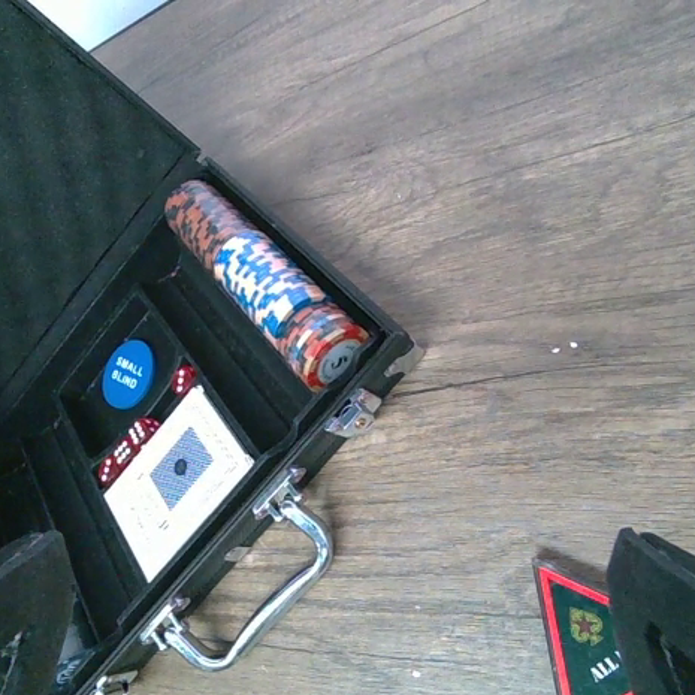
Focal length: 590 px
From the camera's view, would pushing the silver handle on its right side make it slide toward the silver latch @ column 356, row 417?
no

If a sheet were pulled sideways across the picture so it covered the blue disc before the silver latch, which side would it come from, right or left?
left

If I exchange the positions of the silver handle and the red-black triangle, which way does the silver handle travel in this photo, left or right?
right

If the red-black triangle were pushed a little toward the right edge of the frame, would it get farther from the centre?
yes

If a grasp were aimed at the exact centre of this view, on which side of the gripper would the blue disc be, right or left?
left

